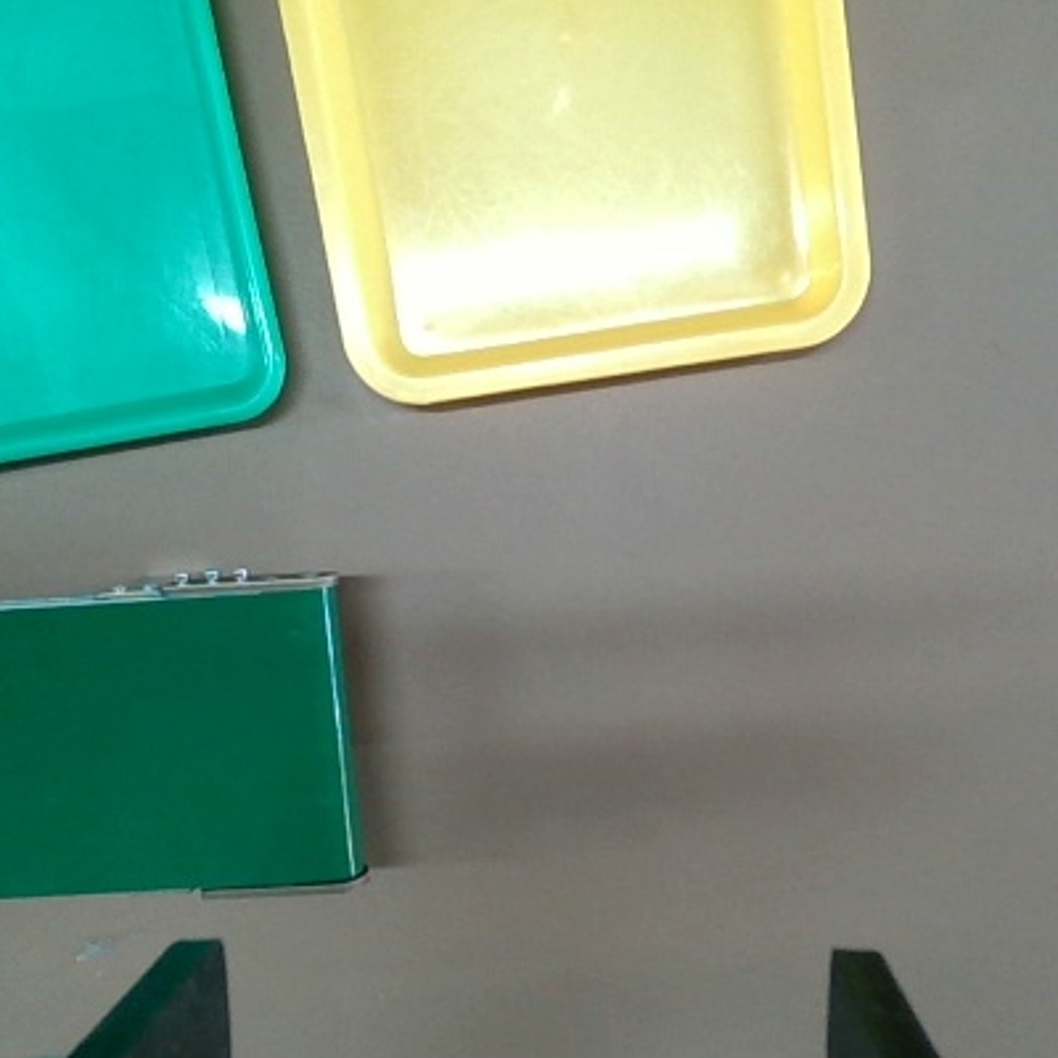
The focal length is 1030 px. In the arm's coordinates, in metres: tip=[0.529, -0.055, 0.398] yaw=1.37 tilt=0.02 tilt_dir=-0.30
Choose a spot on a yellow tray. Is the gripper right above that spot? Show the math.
Yellow tray: at (588, 173)
Where the gripper would land: (579, 610)
Error right in the image ≈ 0.009 m
Error up in the image ≈ 0.224 m
Image right, in the arm's axes = (cos(yaw), sin(yaw)) = (cos(1.37), sin(1.37)) = (0.199, 0.980)
Image up, in the arm's axes = (-sin(yaw), cos(yaw)) = (-0.980, 0.199)
Move = error right * image right + error up * image up = 0.009 * (0.199, 0.980) + 0.224 * (-0.980, 0.199) = (-0.218, 0.053) m
New position = tip + move = (0.529, -0.055) + (-0.218, 0.053) = (0.311, -0.002) m
Length of the move = sqrt((-0.218)^2 + 0.053^2) = 0.224 m
Lined up (within 0.02 m)? 0.224 >= 0.02, so no
